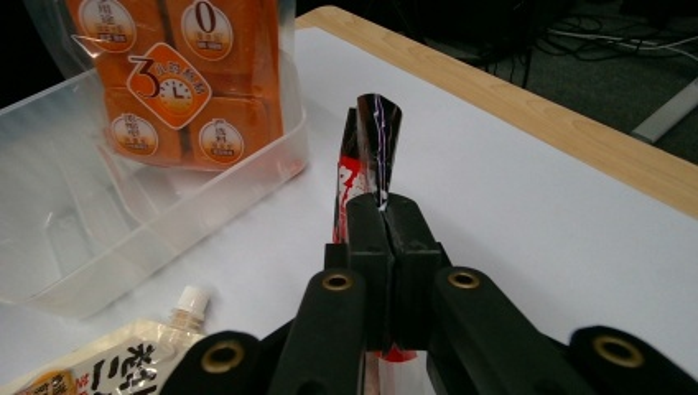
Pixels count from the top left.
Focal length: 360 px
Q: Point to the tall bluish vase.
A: I can't answer that: there isn't a tall bluish vase in the photo.
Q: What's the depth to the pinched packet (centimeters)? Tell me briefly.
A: 11.6 centimeters.
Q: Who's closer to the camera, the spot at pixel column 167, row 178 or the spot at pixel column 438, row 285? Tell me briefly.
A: Closer: the spot at pixel column 438, row 285
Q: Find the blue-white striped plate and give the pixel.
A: I don't see a blue-white striped plate.
